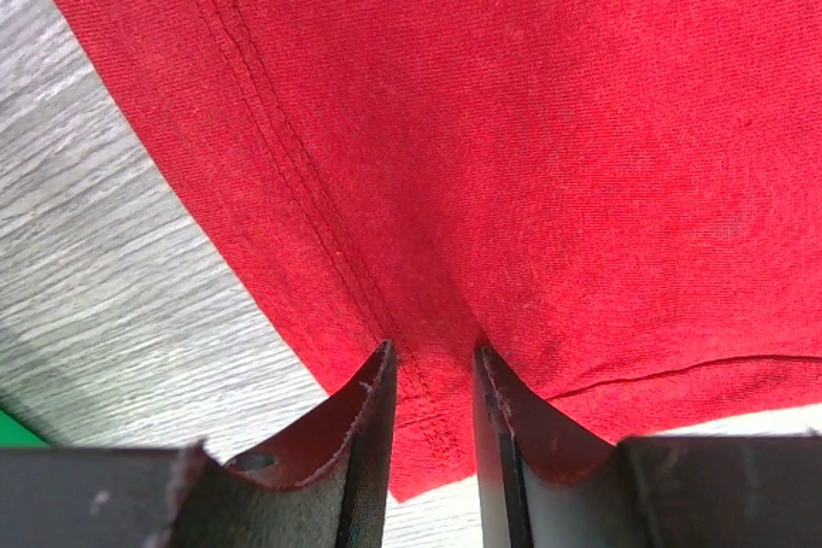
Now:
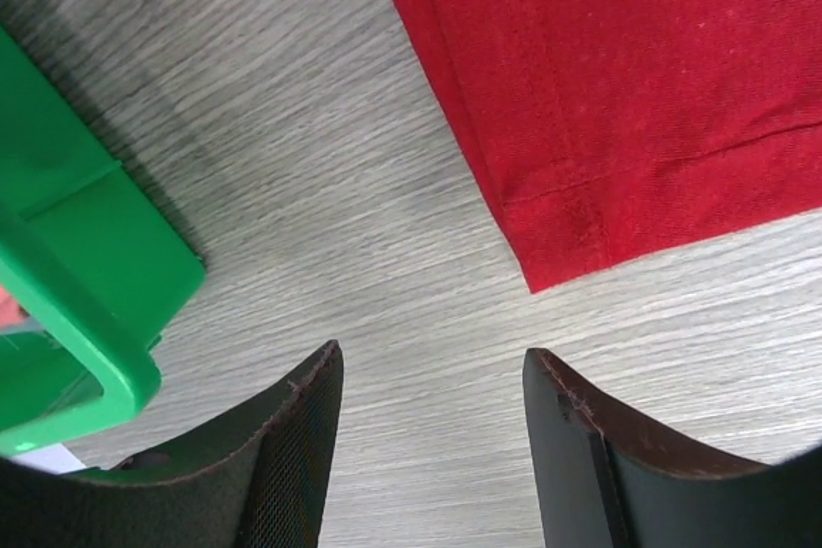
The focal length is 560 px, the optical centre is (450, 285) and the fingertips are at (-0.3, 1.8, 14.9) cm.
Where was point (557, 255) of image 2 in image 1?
[418, 474]
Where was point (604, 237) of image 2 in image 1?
[461, 458]
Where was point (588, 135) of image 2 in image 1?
[437, 377]
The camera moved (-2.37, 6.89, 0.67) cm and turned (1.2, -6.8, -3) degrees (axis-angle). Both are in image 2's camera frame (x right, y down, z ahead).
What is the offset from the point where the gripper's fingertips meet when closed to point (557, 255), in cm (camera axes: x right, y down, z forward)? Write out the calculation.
Match in image 1: (418, 474)
Lens distortion: small
Without the rotation = (418, 474) rotated by (-1.2, 6.8, 3) degrees = (474, 487)
Parallax in y = 487 - 255 = 232 px
Pixels from centre = 487 - 285 = 202 px
Depth = (focal length * move down - pixels from centre * move ahead) / parallax = (560 * 6.89 - 202 * 0.67) / 232 = (3858.4 - 135.34) / 232 = 3723.06 / 232 = 16.0 cm
Right of the camera = (x - centre x) * depth / focal length = (557 - 450) * 16.0 / 560 = 3.1 cm
Down from the camera = (y - centre y) * depth / focal length = (255 - 285) * 16.0 / 560 = -0.9 cm
From the fingertips = (right, down, depth) - fingertips = (3.1, -0.9, 16.0) - (-0.3, 1.8, 14.9) = (3.4, -2.7, 1.1) cm
If I closed now, would that point be between the fingertips? no
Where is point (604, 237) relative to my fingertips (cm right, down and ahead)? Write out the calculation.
Match in image 1: (461, 458)
Lens distortion: small
Without the rotation = (461, 458) rotated by (-1.2, 6.8, 3) degrees = (519, 475)
Parallax in y = 475 - 237 = 238 px
Pixels from centre = 475 - 285 = 190 px
Depth = (focal length * move down - pixels from centre * move ahead) / parallax = (560 * 6.89 - 190 * 0.67) / 238 = (3858.4 - 127.3) / 238 = 3731.1 / 238 = 15.7 cm
Right of the camera = (x - centre x) * depth / focal length = (604 - 450) * 15.7 / 560 = 4.3 cm
Down from the camera = (y - centre y) * depth / focal length = (237 - 285) * 15.7 / 560 = -1.3 cm
From the fingertips = (right, down, depth) - fingertips = (4.3, -1.3, 15.7) - (-0.3, 1.8, 14.9) = (4.6, -3.1, 0.8) cm
If I closed now, would that point be between the fingertips? no
